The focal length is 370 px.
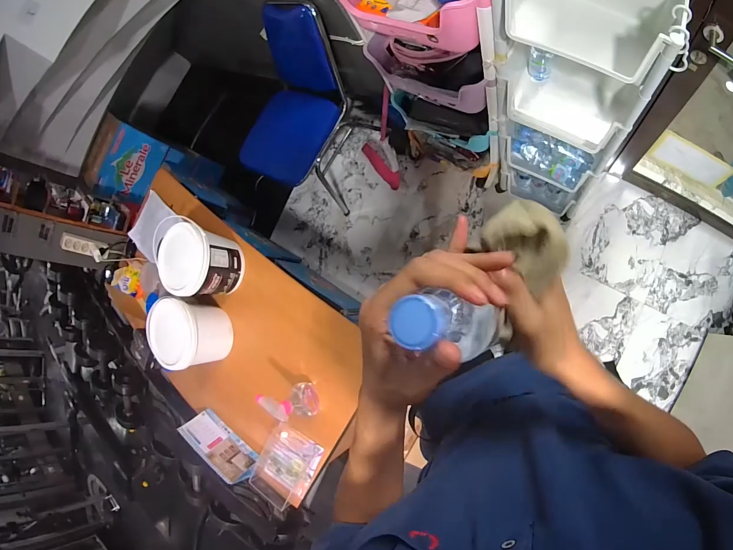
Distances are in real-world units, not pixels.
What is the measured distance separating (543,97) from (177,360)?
1.283 m

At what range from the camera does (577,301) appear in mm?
1435

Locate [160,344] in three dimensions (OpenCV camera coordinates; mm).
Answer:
(-617, 206, 943)

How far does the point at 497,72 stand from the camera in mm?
709

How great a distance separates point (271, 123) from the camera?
153.7cm

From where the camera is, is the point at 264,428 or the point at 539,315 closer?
the point at 539,315

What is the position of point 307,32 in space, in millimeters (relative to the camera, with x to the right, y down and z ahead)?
(-290, -959, 1231)

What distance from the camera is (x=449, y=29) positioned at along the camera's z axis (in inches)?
22.83

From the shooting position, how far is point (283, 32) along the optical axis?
129.6cm

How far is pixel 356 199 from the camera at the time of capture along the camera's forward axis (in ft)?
6.244

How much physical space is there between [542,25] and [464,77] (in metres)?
0.354

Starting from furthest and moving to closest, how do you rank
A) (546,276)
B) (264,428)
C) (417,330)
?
(264,428) > (546,276) > (417,330)

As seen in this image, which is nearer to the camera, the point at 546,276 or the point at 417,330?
the point at 417,330

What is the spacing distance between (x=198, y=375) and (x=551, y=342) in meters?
1.196

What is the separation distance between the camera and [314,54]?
130.3 centimetres

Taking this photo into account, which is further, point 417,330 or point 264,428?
point 264,428

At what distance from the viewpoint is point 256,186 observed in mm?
2098

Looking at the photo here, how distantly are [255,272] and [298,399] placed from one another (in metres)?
0.402

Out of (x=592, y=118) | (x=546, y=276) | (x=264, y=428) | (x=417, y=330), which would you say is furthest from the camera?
(x=264, y=428)

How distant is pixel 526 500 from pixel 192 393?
123.4cm

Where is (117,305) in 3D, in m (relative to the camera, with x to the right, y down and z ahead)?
(-1.019, 0.133, 1.217)

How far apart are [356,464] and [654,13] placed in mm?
940

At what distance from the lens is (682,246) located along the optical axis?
1.285 m
